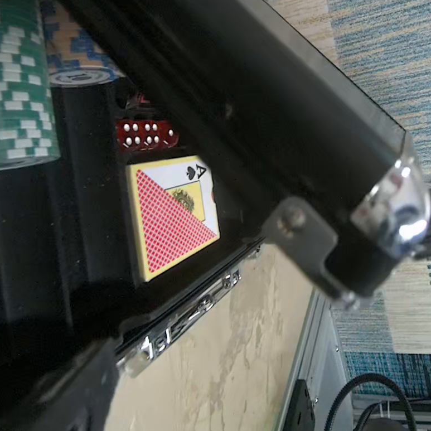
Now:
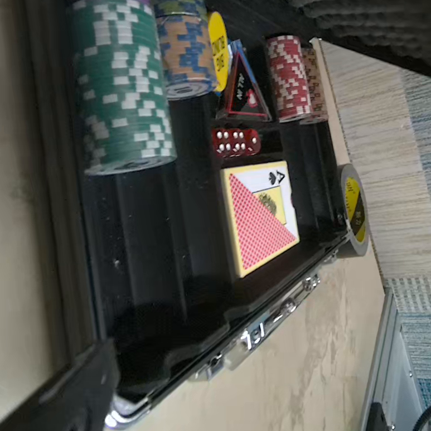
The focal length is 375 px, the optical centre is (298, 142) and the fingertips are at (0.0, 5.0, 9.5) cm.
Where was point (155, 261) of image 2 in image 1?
[36, 270]
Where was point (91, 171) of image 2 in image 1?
out of view
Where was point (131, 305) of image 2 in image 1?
[3, 321]
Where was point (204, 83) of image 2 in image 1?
[104, 72]
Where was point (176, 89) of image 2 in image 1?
[70, 76]
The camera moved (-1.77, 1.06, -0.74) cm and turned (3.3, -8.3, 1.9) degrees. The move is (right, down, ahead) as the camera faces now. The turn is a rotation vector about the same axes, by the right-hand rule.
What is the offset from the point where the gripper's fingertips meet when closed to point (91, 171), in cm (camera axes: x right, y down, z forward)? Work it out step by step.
In image 1: out of view, so can't triangulate
Estimated depth ≈ 15.5 cm
Right of the camera = (x − centre x) × depth / focal length = (91 − 298) × 15.5 / 375 = -8.6 cm
Down from the camera = (y − centre y) × depth / focal length = (171 − 142) × 15.5 / 375 = 1.2 cm
Offset = (right, down, depth) − fingertips = (-8.6, 1.2, 15.5) − (0.0, 5.0, 9.5) = (-8.6, -3.8, 6.0) cm
If I closed now, would that point be between the fingertips? no
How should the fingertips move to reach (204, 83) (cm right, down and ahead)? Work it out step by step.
In image 1: (104, 72)
Lens distortion: small
Corrected for the turn = (104, 72) rotated by (-3.3, 8.3, -1.9) degrees = (168, 103)
Parallax in x = 168 − 204 = -36 px
Pixels from centre = 168 − 298 = -130 px
Depth = (focal length × move right − pixels from centre × move ahead) / parallax = (375 × (-1.77) − (-130) × (-0.74)) / (-36) = (-663.75 − 96.2) / (-36) = -759.95 / (-36) = 21.1 cm
Right of the camera ≈ -5.2 cm
Down from the camera ≈ -3.1 cm
Offset = (right, down, depth) − fingertips = (-5.2, -3.1, 21.1) − (0.0, 5.0, 9.5) = (-5.2, -8.1, 11.6) cm
If I closed now, would that point be between the fingertips? no
